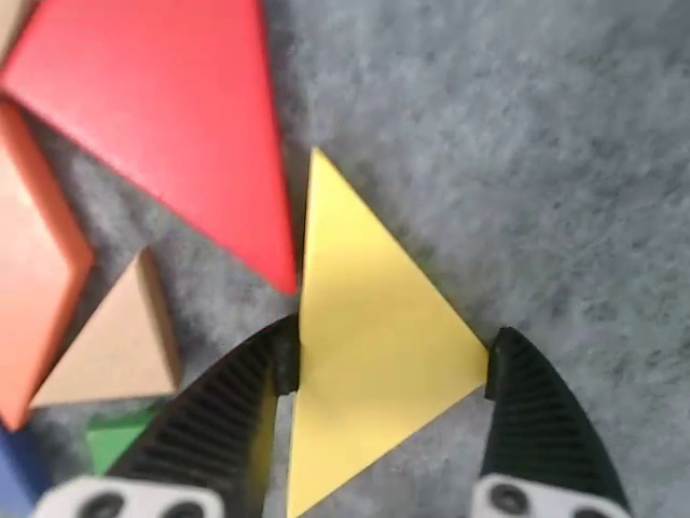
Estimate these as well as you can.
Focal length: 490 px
Identify whichever of the spot at pixel x=444, y=414 and the spot at pixel x=58, y=81 lies farther from the camera.
spot at pixel x=444, y=414

farther from camera: the spot at pixel x=304, y=432 or the spot at pixel x=156, y=130?
spot at pixel x=304, y=432

The spot at pixel x=157, y=351 is how far from the camera in m? A rough figure will do. Just the number.
0.11

Is distance camera to the spot at pixel x=478, y=117 smaller than 0.23 m? Write 1 for yes and 0 for no.
1

What is the true 3D distance from the spot at pixel x=444, y=414 to the spot at pixel x=327, y=287 in m? A rough figure will do. Just the number.
0.05

0.047 m — is the spot at pixel x=327, y=287 closer than that to the camera? Write 1 for yes and 0 for no.
0

